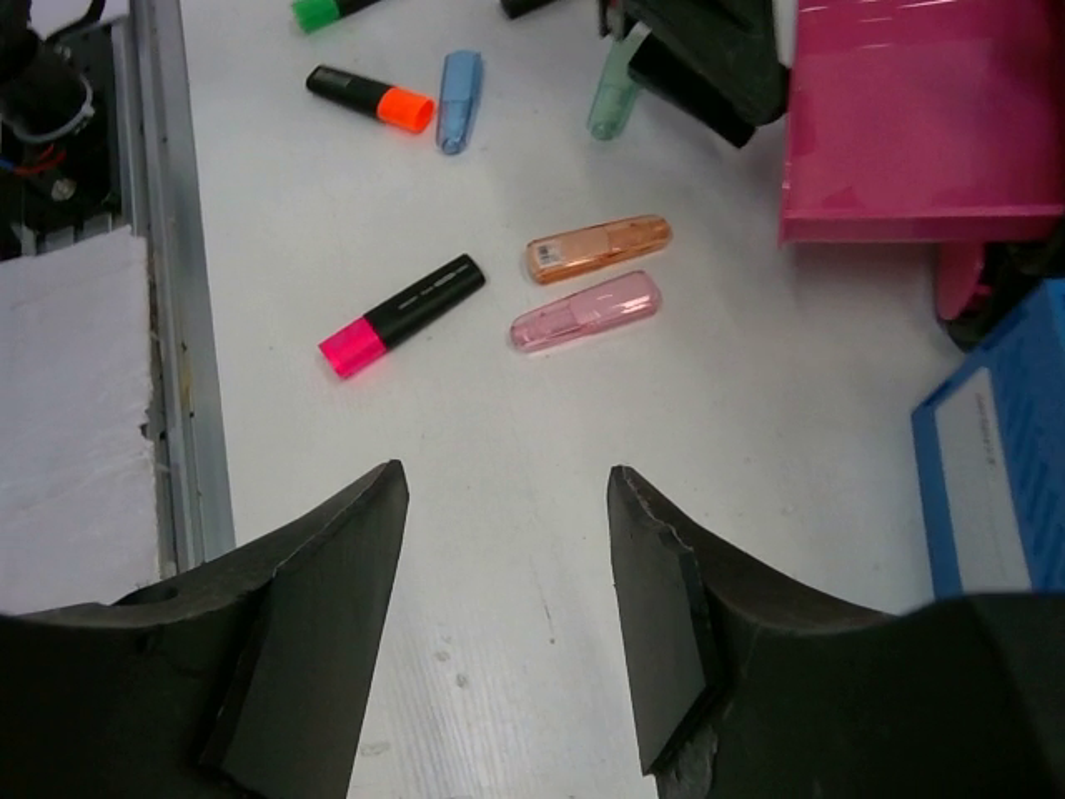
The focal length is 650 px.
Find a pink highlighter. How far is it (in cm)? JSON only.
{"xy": [629, 298], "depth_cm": 36.6}
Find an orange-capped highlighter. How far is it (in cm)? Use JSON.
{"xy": [396, 107], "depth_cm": 44.5}
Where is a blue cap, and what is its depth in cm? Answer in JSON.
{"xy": [463, 67], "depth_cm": 45.0}
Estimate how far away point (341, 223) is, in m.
0.432
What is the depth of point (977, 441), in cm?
26.0
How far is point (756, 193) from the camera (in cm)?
39.2
